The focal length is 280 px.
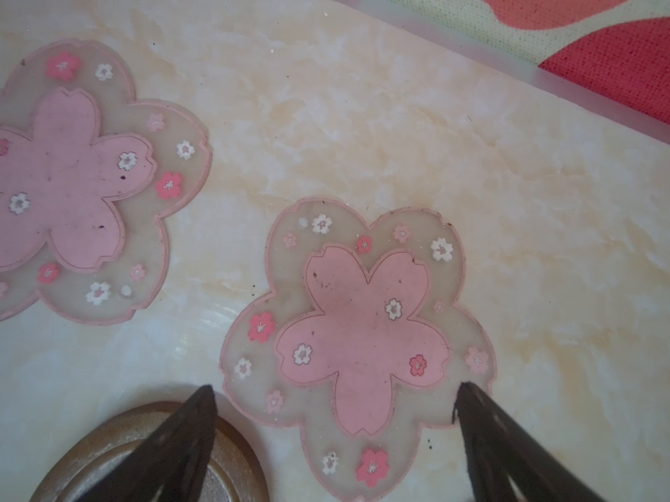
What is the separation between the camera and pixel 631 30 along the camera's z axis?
0.185 m

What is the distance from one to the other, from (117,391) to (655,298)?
33.0cm

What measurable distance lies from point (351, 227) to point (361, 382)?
83 mm

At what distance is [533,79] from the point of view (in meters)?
0.215

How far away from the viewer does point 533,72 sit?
0.217 meters

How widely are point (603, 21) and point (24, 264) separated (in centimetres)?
38.1

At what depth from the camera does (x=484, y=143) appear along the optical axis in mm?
188

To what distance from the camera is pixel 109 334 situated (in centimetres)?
14.9

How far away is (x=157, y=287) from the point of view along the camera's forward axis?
154 mm

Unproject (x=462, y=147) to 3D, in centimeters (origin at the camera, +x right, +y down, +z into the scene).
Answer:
(8.6, -6.5, 18.6)

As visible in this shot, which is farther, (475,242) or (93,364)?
(475,242)

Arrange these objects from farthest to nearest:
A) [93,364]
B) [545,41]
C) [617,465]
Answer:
[545,41], [617,465], [93,364]

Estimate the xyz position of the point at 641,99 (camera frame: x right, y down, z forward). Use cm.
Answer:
(24.9, -11.6, 22.2)

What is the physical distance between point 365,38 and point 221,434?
23.9 centimetres

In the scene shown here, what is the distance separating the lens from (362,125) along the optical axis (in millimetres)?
180

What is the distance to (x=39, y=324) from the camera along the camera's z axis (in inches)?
5.73

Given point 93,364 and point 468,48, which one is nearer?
point 93,364
